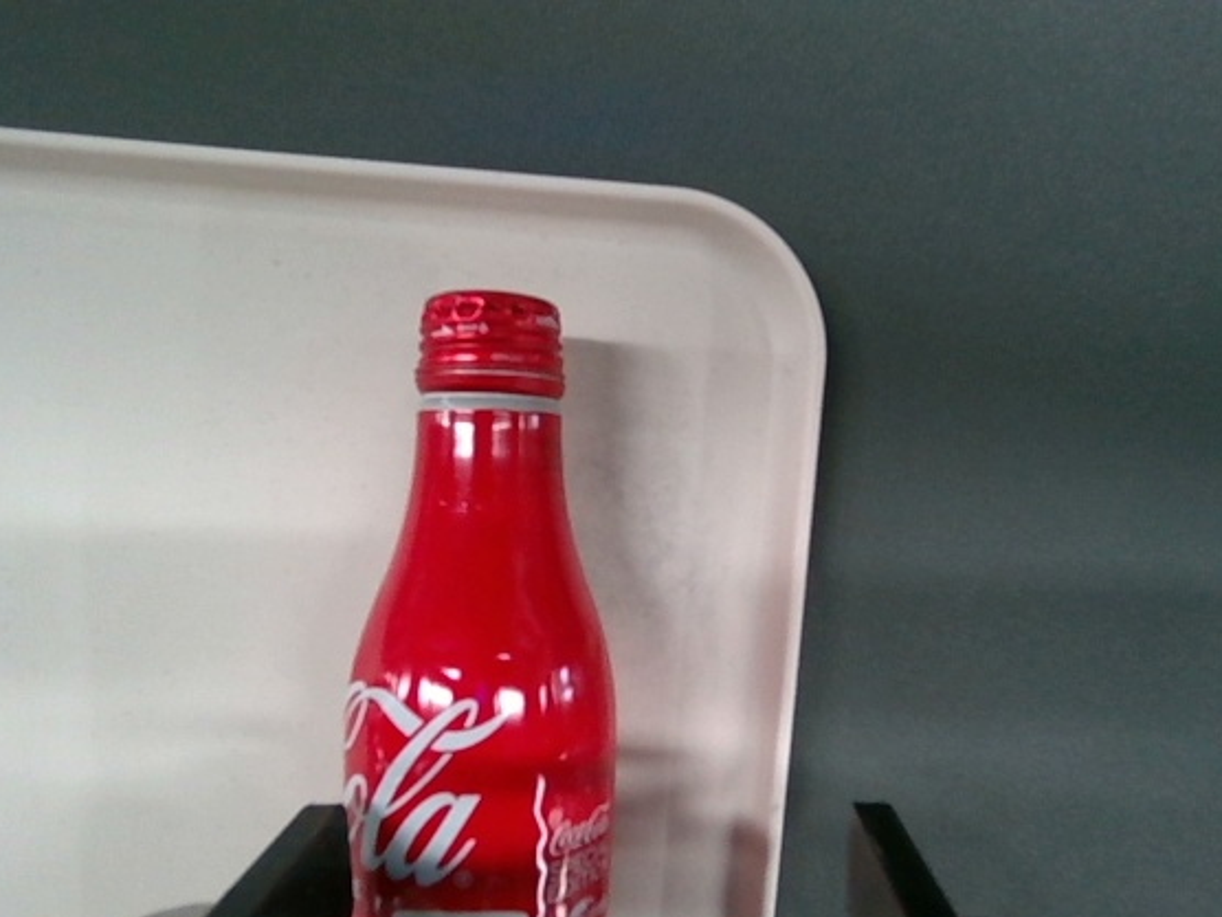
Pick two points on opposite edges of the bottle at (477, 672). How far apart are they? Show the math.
Actual size ≈ 4.6 cm
Opposite edges: (352, 672), (612, 672)
Size in pixels = 612 - 352 = 260 px
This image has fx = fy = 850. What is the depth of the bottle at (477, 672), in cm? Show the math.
Distance = focal length × actual size / size in pixels = 850 × 4.6 / 260 = 15.0 cm
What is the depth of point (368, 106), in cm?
19.0
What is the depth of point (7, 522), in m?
0.191
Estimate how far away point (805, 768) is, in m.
0.200
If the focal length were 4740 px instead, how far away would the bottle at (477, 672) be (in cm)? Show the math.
Distance = focal length × actual size / size in pixels = 4740 × 4.6 / 260 = 83.9 cm
